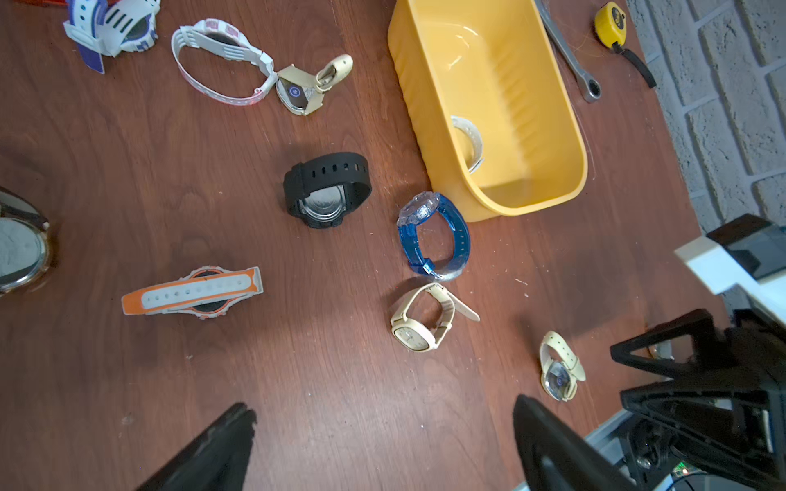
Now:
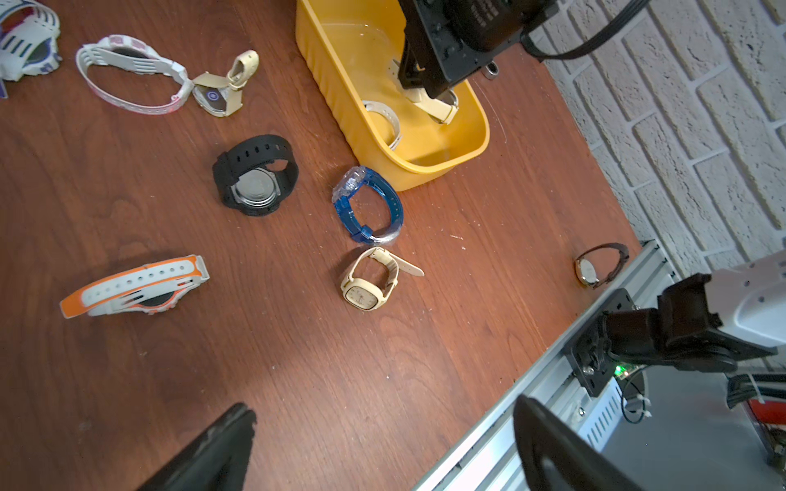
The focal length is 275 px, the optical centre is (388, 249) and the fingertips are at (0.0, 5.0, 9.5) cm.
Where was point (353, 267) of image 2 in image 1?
[407, 303]
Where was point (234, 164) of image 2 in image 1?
[308, 178]
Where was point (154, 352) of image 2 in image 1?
[199, 356]
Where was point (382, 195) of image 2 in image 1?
[449, 224]
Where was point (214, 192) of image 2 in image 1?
[280, 196]
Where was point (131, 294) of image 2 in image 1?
[187, 303]
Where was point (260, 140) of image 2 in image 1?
[340, 158]
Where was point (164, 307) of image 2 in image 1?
[215, 314]
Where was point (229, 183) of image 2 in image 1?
[300, 197]
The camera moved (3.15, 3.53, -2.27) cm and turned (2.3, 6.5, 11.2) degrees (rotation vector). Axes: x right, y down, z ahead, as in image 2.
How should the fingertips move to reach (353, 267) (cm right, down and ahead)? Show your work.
Same point in image 1: (407, 303)
Lens distortion: small
With the camera's turn undone = (407, 303) rotated by (-2.3, -6.5, -11.2) degrees = (387, 313)
Disparity in y = 313 - 267 = 46 px
Pixels from centre = 313 - 249 = 64 px
Depth = (focal length * move down - pixels from centre * move ahead) / disparity = (275 * 3.53 - 64 * (-2.27)) / 46 = (970.75 - (-145.28)) / 46 = 1116.03 / 46 = 24.3 cm
Right of the camera = (x - centre x) * depth / focal length = (353 - 388) * 24.3 / 275 = -3.1 cm
Down from the camera = (y - centre y) * depth / focal length = (267 - 249) * 24.3 / 275 = 1.6 cm
Offset = (right, down, depth) - fingertips = (-3.1, 1.6, 24.3) - (0.0, 5.0, 9.5) = (-3.1, -3.4, 14.8) cm
Between the fingers? no
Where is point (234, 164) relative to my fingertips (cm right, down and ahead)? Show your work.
Same point in image 1: (308, 178)
Lens distortion: small
With the camera's turn undone = (308, 178) rotated by (-2.3, -6.5, -11.2) degrees = (262, 207)
Disparity in y = 207 - 164 = 43 px
Pixels from centre = 207 - 249 = -42 px
Depth = (focal length * move down - pixels from centre * move ahead) / disparity = (275 * 3.53 - (-42) * (-2.27)) / 43 = (970.75 - 95.34) / 43 = 875.41 / 43 = 20.4 cm
Right of the camera ~ -11.4 cm
Down from the camera ~ -6.0 cm
Offset = (right, down, depth) - fingertips = (-11.4, -6.0, 20.4) - (0.0, 5.0, 9.5) = (-11.4, -11.0, 10.9) cm
Between the fingers? no
